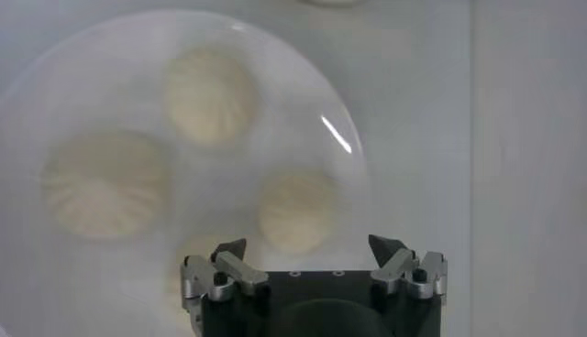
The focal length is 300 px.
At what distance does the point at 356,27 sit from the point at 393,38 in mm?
58

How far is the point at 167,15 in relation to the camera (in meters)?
0.24

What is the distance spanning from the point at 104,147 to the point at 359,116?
0.26 m

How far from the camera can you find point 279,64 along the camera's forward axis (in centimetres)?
28.8

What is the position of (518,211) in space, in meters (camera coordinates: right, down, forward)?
(0.352, 0.060, 0.472)

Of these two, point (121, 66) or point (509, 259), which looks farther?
point (509, 259)

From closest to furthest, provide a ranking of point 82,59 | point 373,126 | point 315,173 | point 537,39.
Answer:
point 82,59, point 315,173, point 373,126, point 537,39

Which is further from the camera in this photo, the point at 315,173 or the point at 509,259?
the point at 509,259

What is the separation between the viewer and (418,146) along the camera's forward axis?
0.39 meters

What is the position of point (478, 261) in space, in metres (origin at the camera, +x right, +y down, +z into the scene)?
(0.261, 0.125, 0.428)

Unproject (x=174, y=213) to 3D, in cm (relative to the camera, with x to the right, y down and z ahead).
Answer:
(-10.4, 3.4, 25.9)

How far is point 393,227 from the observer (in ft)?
1.21

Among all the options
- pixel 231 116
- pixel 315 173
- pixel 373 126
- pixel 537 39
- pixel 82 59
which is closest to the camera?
pixel 82 59

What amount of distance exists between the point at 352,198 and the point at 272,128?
0.365 ft

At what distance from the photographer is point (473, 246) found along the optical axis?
0.43 meters

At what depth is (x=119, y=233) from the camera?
0.764ft

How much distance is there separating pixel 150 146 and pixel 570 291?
697 millimetres

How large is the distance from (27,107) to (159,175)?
0.315 feet

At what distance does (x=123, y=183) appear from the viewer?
238 millimetres

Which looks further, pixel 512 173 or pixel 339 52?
pixel 512 173

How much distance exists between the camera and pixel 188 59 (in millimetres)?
258

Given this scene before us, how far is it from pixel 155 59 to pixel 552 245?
25.54 inches

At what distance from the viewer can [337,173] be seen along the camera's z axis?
31.9cm
